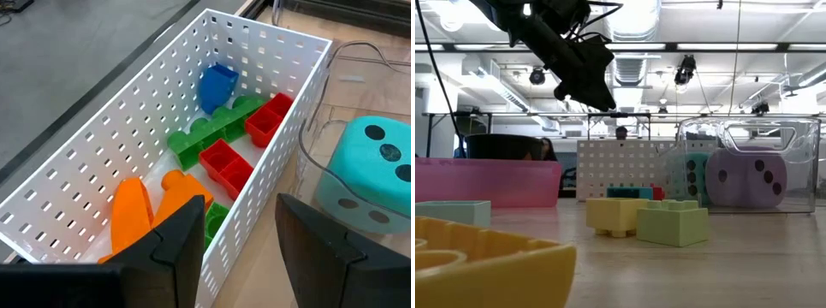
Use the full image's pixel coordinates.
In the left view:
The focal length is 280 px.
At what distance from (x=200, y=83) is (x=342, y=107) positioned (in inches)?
7.58

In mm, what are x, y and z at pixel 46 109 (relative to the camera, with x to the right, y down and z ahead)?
(-939, -266, 1673)

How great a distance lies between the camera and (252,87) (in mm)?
353

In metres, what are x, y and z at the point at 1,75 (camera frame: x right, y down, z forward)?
(-1.359, -0.521, 1.891)

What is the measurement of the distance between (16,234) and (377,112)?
0.41 meters

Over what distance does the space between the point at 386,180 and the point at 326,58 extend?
12.0 cm

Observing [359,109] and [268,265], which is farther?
[359,109]

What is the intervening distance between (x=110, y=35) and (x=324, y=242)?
2266mm

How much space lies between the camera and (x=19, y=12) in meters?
2.33

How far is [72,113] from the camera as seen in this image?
1.63 m

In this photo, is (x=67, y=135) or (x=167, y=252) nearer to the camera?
(x=167, y=252)

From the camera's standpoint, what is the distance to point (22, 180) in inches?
55.51

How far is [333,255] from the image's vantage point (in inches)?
2.40

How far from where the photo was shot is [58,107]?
1667 mm

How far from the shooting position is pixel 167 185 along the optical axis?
29.0cm

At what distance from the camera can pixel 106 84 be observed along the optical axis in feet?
5.71

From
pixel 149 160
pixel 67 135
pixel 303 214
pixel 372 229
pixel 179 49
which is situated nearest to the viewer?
pixel 303 214
